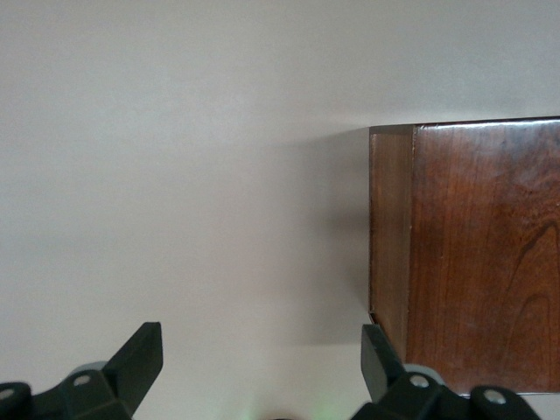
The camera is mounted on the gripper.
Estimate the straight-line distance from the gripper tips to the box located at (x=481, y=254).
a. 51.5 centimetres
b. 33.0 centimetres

b

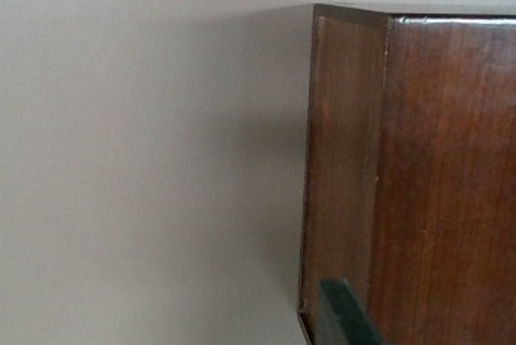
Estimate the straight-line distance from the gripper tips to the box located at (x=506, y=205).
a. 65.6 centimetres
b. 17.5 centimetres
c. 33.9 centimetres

c

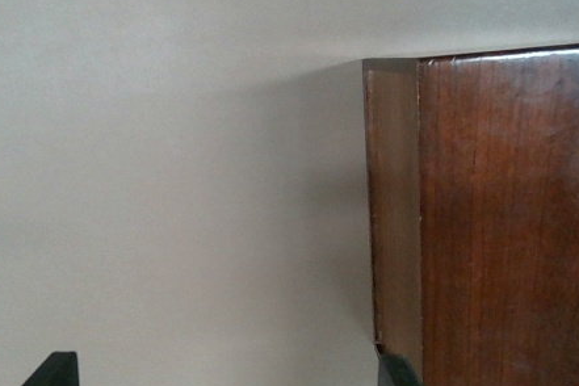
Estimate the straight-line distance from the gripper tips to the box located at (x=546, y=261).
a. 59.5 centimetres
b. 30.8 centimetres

b

